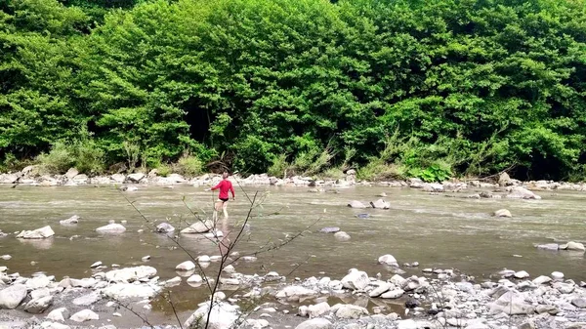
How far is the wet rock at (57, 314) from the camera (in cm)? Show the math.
Edges: (47, 313), (68, 316)
Real span ≈ 21.8 cm
Span in pixels = √((68 - 47)² + (316 - 313)²) = 21 px
Focal length ≈ 490 px
Distance = focal length · real span / span in pixels = 490 · 21.8 / 21 = 508.7 cm
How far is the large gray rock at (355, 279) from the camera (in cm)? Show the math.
Edges: (340, 280), (369, 280)
Real span ≈ 37.1 cm
Span in pixels = 369 - 340 = 29 px
Distance = focal length · real span / span in pixels = 490 · 37.1 / 29 = 626.9 cm
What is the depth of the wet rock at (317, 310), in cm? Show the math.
Edges: (308, 312), (330, 307)
Real span ≈ 24.7 cm
Span in pixels = √((330 - 308)² + (312 - 307)²) = 23 px
Distance = focal length · real span / span in pixels = 490 · 24.7 / 23 = 526.2 cm
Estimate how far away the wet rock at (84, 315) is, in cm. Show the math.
Edges: (69, 318), (98, 314)
Real span ≈ 29.8 cm
Span in pixels = √((98 - 69)² + (318 - 314)²) = 29 px
Distance = focal length · real span / span in pixels = 490 · 29.8 / 29 = 503.5 cm
